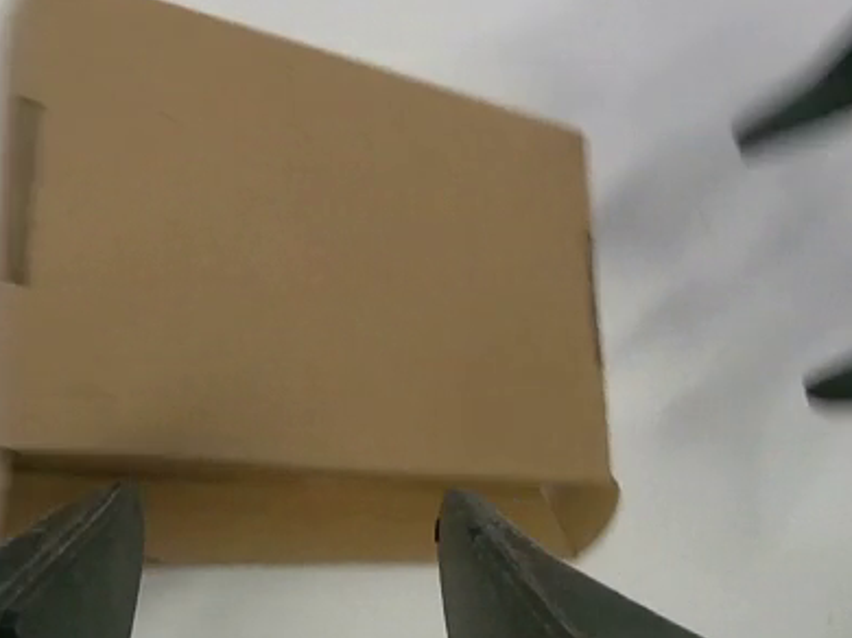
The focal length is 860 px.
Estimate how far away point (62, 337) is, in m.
0.21
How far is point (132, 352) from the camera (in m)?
0.22
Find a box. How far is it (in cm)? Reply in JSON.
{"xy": [296, 293], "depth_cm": 24.4}
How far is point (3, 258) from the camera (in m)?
0.21
